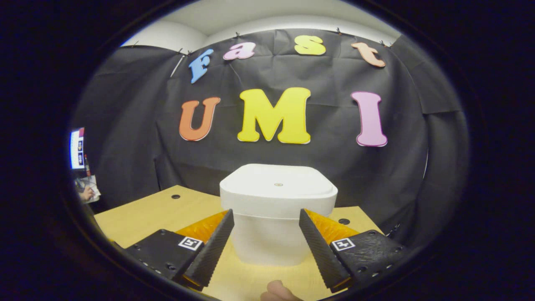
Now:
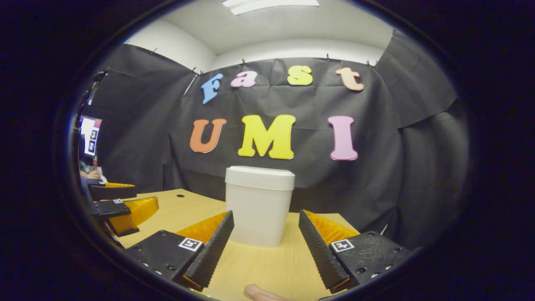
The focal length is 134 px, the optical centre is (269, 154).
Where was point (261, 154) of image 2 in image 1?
[268, 137]
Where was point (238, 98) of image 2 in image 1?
[233, 72]
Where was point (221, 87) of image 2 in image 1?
[212, 62]
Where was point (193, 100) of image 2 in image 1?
[180, 81]
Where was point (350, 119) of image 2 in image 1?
[377, 97]
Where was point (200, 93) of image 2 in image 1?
[188, 73]
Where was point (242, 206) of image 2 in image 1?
[255, 237]
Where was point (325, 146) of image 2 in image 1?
[350, 127]
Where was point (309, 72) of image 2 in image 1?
[320, 43]
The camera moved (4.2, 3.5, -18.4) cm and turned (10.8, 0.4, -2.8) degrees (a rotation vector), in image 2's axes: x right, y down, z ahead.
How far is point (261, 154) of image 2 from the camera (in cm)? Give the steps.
In image 1: (268, 137)
Lens distortion: small
Corrected for the turn = (268, 137) rotated by (-10.8, -0.4, 2.8) degrees = (267, 162)
Disparity in y = 162 - 154 = 8 px, too small to triangulate
Estimated depth ~ 81.4 cm
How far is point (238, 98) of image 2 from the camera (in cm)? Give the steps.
In image 1: (233, 72)
Lens distortion: too large to triangulate
Estimated depth ~ 92.4 cm
